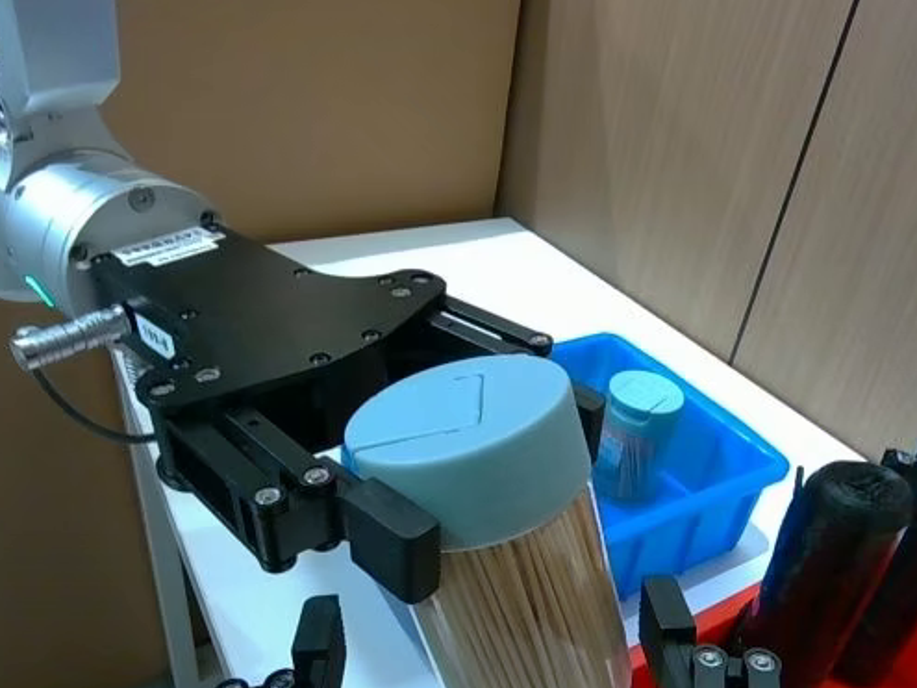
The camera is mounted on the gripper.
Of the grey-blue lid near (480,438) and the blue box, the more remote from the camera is the blue box.
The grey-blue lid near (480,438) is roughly 42 mm across.
